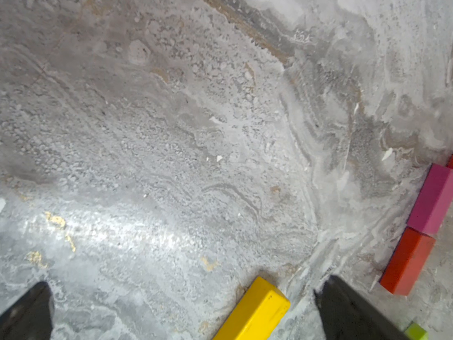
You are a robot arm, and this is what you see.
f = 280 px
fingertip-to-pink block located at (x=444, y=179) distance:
10.9 in
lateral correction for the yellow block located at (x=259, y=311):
right
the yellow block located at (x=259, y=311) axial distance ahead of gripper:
2.1 in
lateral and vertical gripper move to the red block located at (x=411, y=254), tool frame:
right: 8.2 in / down: 4.9 in
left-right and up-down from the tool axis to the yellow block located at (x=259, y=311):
right: 1.9 in / down: 3.8 in
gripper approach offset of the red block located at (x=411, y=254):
4.8 in
